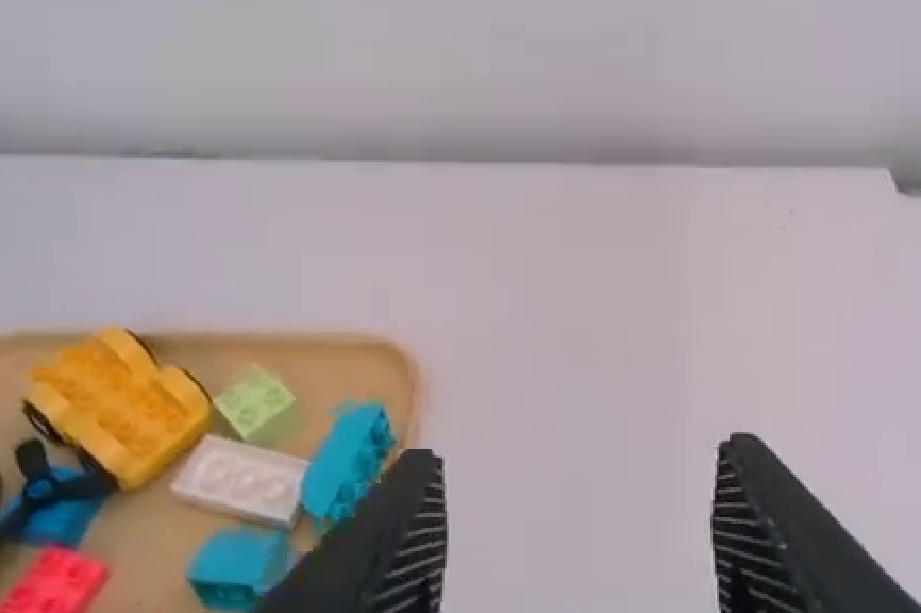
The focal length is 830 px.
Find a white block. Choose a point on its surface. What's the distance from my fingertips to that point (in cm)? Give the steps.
Where the fingertips would meet: pixel (581, 486), depth ≈ 9.5 cm
White block: pixel (243, 479), depth ≈ 40.7 cm
Forward = object depth − fingertip depth = 40.7 − 9.5 = 31.2 cm
Right of the fingertips ≈ -16.5 cm
Down from the fingertips ≈ 11.1 cm
Distance = √(forward² + right² + down²) = √(31.2² + (-16.5)² + 11.1²) = 37.0 cm
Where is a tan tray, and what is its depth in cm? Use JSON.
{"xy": [315, 360], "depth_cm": 47.4}
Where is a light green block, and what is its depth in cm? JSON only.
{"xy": [256, 403], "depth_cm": 43.3}
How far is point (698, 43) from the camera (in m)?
0.58
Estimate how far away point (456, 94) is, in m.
0.61
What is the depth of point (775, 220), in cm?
57.0
